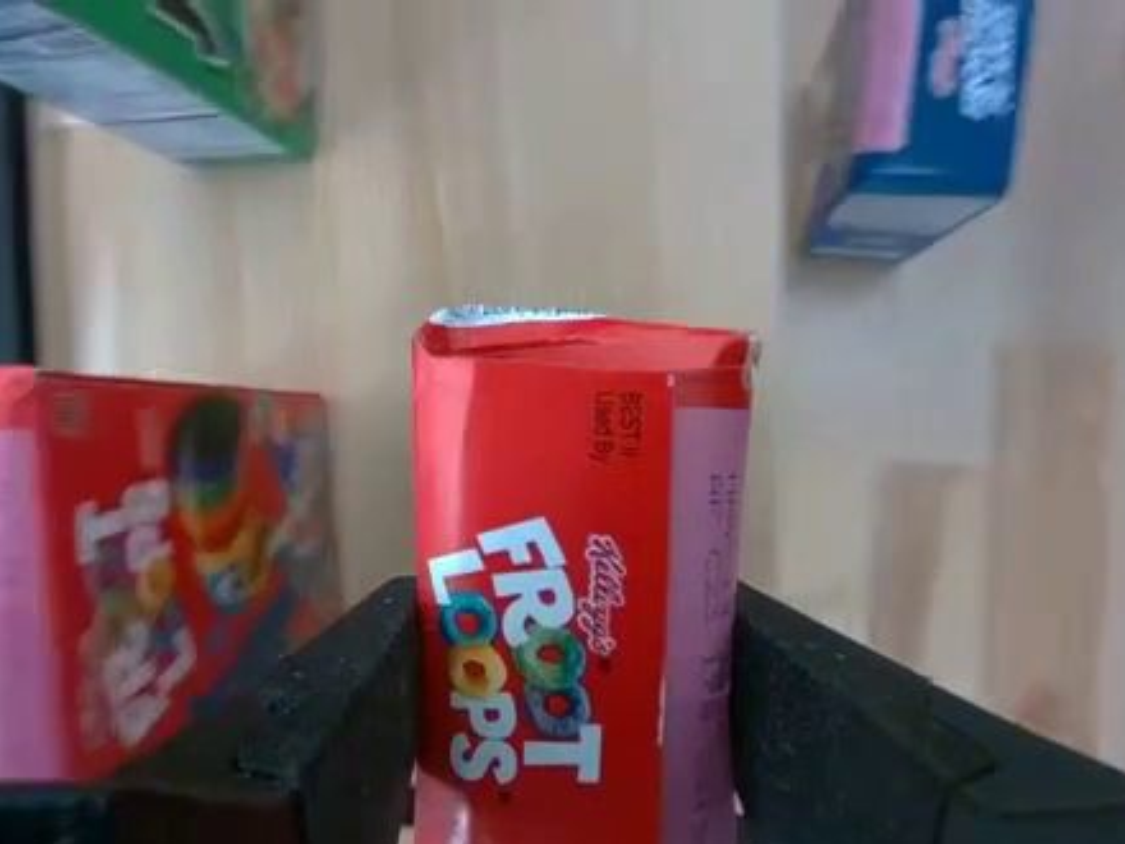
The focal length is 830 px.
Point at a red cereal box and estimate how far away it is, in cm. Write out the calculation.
Pixel: (581, 410)
Endpoints: (419, 613), (731, 615)
Apparent size = √((731 − 419)² + (615 − 613)²) = 312 px
Real size ≈ 3.5 cm
Depth = focal length × real size ÷ apparent size = 830 × 3.5 ÷ 312 = 9.3 cm
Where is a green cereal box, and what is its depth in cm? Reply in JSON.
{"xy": [185, 72], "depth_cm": 17.7}
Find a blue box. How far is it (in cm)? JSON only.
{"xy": [924, 67], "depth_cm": 21.5}
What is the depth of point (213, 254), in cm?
24.4
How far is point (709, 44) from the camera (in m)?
0.207
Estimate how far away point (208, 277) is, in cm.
24.5
